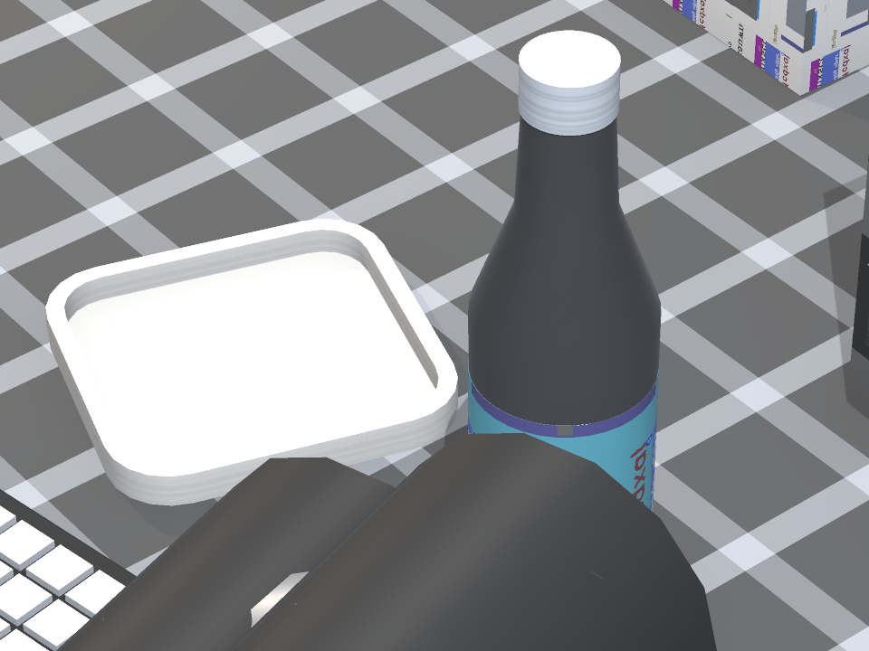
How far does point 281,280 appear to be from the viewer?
1.298 meters

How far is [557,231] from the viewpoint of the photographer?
1.029 meters

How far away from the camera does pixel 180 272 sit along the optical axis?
4.249ft

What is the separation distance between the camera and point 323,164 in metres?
1.361

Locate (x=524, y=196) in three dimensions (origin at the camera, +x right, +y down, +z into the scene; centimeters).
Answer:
(2.7, -3.9, 103.0)

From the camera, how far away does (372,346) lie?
49.86 inches

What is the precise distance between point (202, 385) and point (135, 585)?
42.2cm

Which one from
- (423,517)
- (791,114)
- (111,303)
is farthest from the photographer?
(791,114)

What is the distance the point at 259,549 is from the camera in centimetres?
82.8

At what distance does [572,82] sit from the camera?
0.999 metres

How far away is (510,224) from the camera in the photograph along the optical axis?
1043 mm

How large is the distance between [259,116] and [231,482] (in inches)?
9.05

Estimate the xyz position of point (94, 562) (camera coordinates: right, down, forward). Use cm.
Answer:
(-11.5, 8.0, 116.0)

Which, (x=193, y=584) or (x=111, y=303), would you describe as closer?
(x=193, y=584)

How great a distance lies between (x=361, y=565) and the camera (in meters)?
0.776

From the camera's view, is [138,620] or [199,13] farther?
[199,13]

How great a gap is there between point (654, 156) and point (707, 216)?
44 mm

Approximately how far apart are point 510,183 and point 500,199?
0.011 m

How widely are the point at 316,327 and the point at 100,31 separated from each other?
0.736 ft

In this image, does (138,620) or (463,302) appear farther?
(463,302)

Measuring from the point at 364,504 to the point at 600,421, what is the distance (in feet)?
0.756

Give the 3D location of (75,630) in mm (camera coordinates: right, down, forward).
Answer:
(-118, 100, 1130)

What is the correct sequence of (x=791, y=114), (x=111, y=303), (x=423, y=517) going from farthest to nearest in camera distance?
(x=791, y=114)
(x=111, y=303)
(x=423, y=517)
